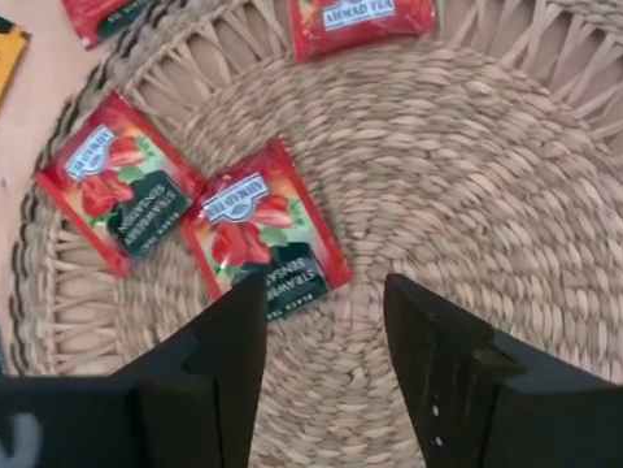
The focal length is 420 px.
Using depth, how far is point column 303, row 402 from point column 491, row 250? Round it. 11 cm
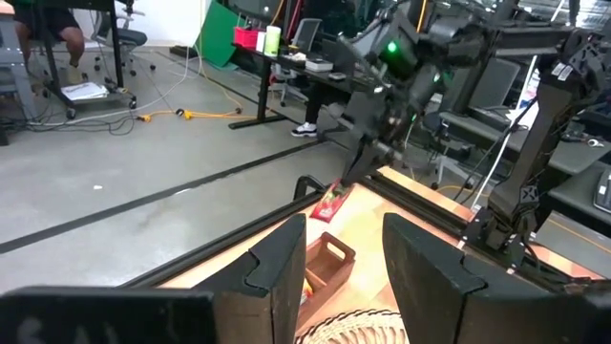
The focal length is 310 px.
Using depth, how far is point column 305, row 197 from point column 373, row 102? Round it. 36 cm
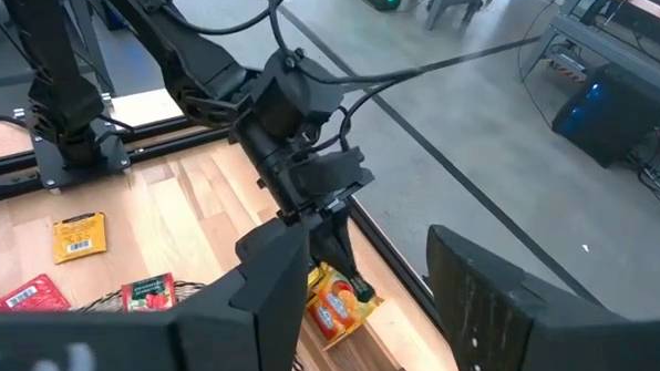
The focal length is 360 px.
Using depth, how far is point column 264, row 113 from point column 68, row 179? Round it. 42 cm
